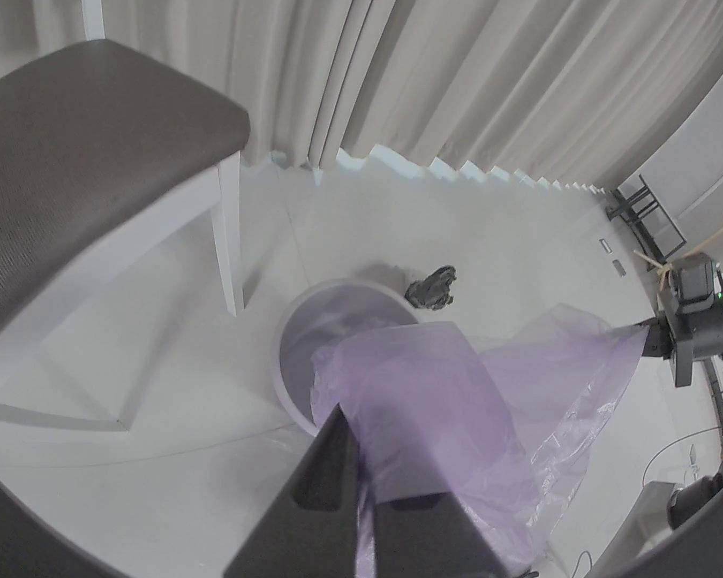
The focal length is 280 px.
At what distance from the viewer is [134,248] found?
0.607ft

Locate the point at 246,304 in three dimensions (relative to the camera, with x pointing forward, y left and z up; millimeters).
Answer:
(572, 246, -37)

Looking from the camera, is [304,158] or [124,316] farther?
[304,158]

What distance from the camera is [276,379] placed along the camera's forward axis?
12.29 inches

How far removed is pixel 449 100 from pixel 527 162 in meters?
0.847

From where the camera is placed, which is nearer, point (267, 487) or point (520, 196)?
point (267, 487)

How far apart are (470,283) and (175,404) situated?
0.817 metres

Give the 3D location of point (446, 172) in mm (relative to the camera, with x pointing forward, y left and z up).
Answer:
(1089, -368, 490)

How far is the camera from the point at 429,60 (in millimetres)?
645

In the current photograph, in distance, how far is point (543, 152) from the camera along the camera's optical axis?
121.4 centimetres

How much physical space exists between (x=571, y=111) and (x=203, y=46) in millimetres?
1528

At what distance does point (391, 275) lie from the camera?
74.1 cm

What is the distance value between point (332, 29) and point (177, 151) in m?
0.529

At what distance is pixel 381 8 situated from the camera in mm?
407

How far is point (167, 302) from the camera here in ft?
1.670

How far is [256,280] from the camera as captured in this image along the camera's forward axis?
0.605 m

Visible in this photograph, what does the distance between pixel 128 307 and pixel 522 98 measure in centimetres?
139.7

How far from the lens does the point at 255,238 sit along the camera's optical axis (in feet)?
2.132

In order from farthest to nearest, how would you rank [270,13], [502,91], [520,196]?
[520,196]
[502,91]
[270,13]

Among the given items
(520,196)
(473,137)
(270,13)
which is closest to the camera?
(270,13)

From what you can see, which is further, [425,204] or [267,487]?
[425,204]

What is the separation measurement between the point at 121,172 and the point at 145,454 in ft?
1.656

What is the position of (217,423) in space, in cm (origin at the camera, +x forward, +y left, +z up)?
(45.4, 26.2, -25.2)
